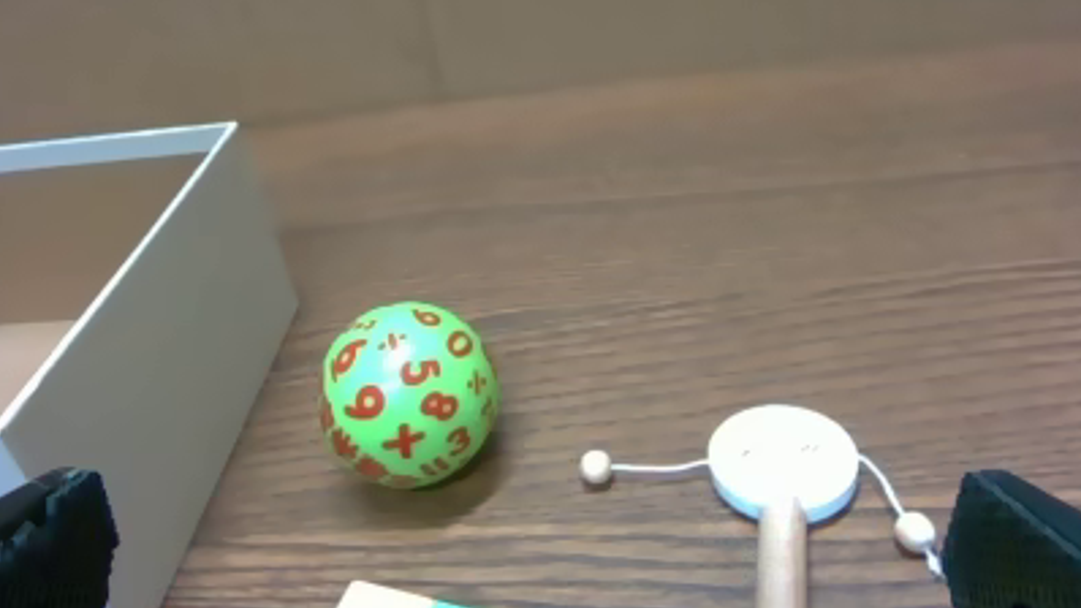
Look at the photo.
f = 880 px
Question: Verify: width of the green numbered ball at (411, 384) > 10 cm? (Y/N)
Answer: N

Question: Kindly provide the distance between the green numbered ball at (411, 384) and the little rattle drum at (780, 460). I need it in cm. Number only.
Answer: 13.0

